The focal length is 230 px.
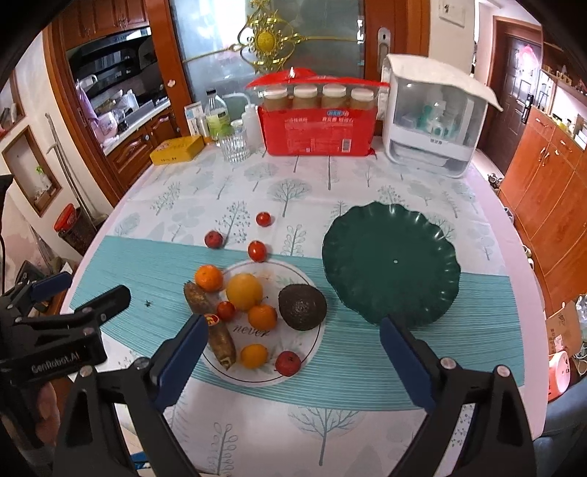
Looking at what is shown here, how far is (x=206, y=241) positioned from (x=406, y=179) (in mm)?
473

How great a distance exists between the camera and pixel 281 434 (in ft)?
0.705

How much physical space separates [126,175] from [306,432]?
1.683 m

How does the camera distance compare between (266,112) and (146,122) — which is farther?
(146,122)

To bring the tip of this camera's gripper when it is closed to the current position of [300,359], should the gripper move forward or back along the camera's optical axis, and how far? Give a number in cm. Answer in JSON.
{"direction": "forward", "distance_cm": 13.3}

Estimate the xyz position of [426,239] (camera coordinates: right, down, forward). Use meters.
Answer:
(0.240, -0.025, 0.358)

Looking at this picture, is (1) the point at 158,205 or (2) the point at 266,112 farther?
(1) the point at 158,205

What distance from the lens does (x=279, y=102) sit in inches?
16.91

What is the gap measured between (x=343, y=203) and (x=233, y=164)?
0.325m

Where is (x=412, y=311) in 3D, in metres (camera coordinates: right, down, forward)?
(0.170, 0.085, 0.282)

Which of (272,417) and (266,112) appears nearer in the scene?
(272,417)

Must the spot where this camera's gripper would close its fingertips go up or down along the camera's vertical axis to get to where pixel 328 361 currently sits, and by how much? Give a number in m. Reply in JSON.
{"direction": "down", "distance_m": 0.109}

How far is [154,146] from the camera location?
4.501 feet

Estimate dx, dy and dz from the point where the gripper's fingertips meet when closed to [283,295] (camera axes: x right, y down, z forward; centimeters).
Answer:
(-1.6, 2.1, 16.3)

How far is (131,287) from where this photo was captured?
0.358 metres

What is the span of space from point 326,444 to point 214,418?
152 millimetres

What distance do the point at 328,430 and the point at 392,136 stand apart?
0.598 metres

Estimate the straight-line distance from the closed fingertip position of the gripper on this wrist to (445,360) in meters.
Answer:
0.086

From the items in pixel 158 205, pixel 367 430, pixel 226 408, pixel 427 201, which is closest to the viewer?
pixel 367 430

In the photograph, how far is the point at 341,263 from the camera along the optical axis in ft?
1.126

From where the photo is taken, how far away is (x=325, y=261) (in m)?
0.334

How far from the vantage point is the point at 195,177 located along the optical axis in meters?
0.551

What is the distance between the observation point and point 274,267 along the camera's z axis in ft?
1.198

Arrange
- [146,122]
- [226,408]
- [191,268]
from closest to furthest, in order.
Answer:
[226,408], [191,268], [146,122]

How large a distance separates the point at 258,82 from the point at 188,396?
2.040ft

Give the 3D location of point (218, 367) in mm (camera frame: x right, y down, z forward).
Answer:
(-106, 162, 273)

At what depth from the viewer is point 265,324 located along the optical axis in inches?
11.08
